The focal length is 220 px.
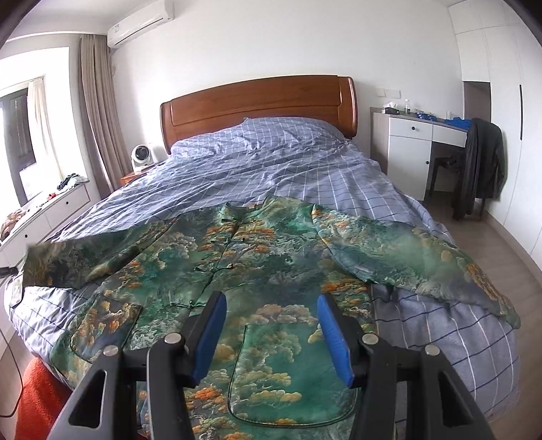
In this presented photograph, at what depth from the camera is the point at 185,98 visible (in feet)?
5.689

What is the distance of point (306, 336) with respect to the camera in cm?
23.6

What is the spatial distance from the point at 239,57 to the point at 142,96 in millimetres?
1134

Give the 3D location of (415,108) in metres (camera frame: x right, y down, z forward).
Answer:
(1.407, -1.135, 1.612)

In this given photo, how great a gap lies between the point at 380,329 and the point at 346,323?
22.7 centimetres

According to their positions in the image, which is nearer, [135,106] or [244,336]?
[244,336]

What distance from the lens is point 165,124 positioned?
1847 millimetres

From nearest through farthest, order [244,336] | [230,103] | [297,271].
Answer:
1. [244,336]
2. [297,271]
3. [230,103]

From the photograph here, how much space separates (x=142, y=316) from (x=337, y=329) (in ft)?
1.106

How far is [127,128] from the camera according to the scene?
2.015 m

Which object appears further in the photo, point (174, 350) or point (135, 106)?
point (135, 106)

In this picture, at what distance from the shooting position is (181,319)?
0.937 feet

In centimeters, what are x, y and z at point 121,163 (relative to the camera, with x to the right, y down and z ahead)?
(-172.9, -69.4, 205.9)

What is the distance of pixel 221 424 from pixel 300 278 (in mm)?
240

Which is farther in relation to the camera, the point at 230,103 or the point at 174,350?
the point at 230,103

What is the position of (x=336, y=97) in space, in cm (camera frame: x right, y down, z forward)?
(54.9, -106.0, 161.2)

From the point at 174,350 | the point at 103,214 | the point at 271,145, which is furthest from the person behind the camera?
the point at 271,145

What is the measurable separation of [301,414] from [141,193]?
3.505ft

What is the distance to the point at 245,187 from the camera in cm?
86.0

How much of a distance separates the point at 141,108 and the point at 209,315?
2617mm

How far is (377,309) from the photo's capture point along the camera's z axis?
0.283m

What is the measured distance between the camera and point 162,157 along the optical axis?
2162 millimetres

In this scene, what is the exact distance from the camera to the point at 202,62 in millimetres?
1635
